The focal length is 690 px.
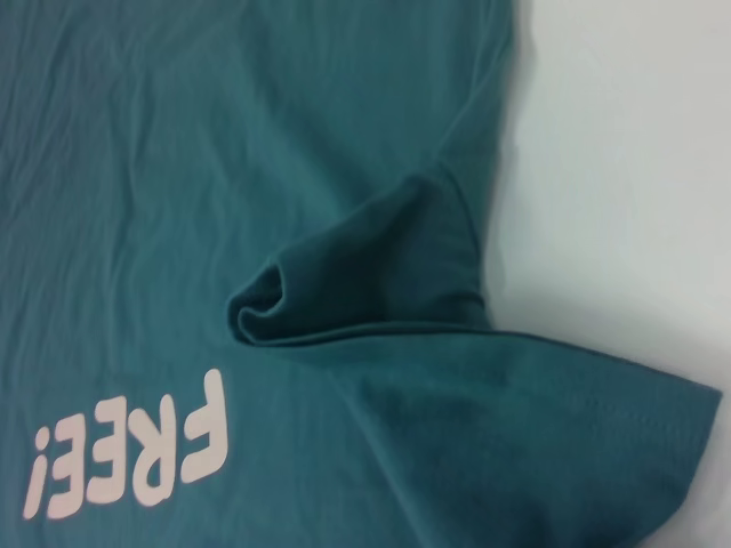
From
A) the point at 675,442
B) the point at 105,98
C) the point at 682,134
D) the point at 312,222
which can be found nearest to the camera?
the point at 675,442

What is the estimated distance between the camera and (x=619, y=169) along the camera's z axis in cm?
22.3

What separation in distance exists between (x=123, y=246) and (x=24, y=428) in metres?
0.13

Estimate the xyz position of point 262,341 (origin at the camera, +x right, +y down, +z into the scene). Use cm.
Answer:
(-3.8, 2.2, 23.9)

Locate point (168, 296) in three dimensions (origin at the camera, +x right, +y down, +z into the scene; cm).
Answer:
(-10.7, 1.0, 36.4)

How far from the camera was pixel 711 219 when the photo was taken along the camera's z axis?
0.20 meters

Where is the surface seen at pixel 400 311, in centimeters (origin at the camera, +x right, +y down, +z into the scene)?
(1.0, 1.2, 24.6)

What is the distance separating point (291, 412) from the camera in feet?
0.93

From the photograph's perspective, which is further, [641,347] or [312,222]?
[312,222]

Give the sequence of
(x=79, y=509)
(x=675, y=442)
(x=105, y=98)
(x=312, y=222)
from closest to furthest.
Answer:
1. (x=675, y=442)
2. (x=312, y=222)
3. (x=79, y=509)
4. (x=105, y=98)

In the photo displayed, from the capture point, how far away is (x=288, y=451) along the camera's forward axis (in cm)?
28.0

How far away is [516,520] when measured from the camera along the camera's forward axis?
20.3 cm

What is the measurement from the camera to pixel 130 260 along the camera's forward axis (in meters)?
0.40

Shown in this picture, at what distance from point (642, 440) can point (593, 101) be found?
11.4cm

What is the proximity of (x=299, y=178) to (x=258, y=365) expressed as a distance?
8.8 centimetres

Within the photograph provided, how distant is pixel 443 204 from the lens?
25.0 centimetres

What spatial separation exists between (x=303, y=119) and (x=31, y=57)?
381 millimetres

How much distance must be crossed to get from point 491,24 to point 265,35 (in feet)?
0.49

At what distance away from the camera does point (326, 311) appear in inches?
9.44

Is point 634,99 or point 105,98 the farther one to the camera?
point 105,98

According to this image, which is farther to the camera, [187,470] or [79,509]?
[79,509]

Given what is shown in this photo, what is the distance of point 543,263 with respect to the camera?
232 mm

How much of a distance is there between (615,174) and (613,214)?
14mm
